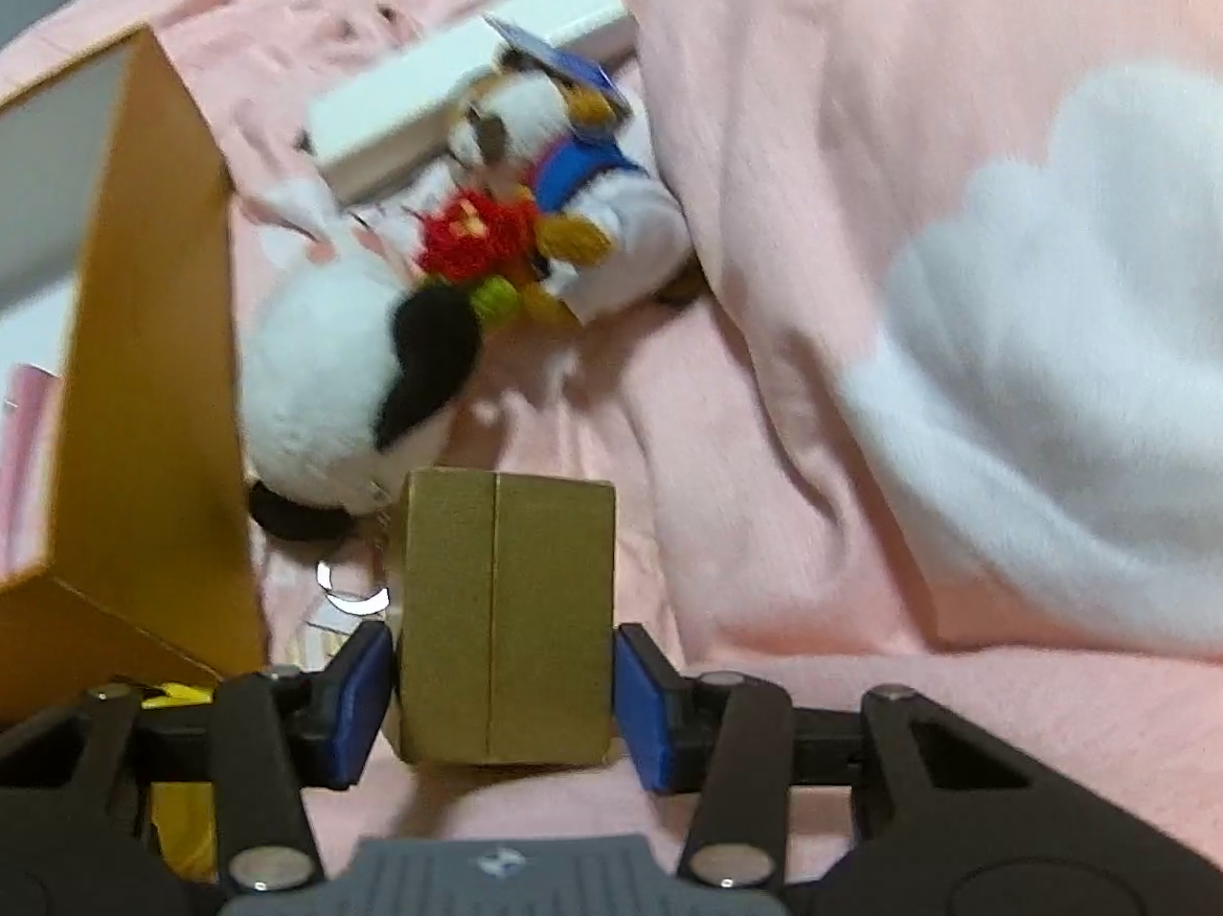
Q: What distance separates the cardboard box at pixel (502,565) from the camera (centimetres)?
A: 13.9 centimetres
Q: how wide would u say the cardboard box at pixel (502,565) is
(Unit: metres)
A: 0.040 metres
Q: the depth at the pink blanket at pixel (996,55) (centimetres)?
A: 14.7 centimetres
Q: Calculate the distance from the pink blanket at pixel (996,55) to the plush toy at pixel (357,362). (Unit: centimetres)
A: 20.7 centimetres
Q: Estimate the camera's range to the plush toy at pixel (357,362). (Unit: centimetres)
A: 24.3 centimetres
